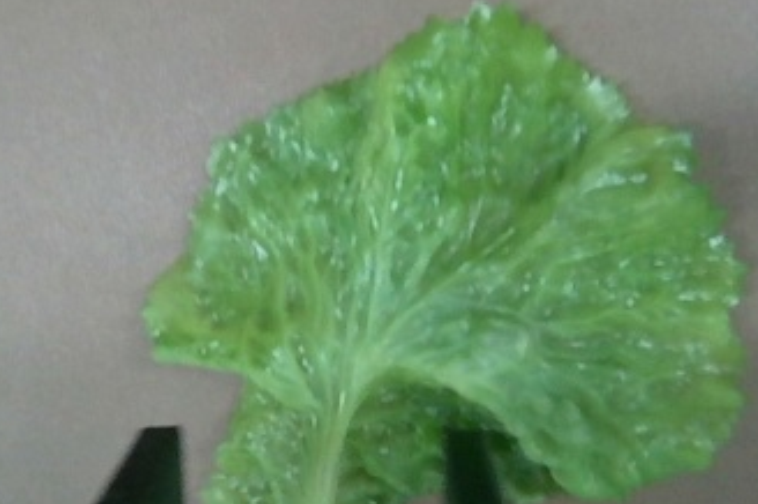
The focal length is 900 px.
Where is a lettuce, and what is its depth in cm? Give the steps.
Location: (463, 278)
Edges: (213, 467), (691, 151)
Apparent size = √((691 - 213)² + (467 - 151)²) = 573 px
True size ≈ 13.0 cm
Distance from the camera = focal length × true size / apparent size = 900 × 13.0 / 573 = 20.4 cm
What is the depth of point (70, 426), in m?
0.227
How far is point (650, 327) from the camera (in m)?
0.190
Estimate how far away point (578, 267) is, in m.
0.190
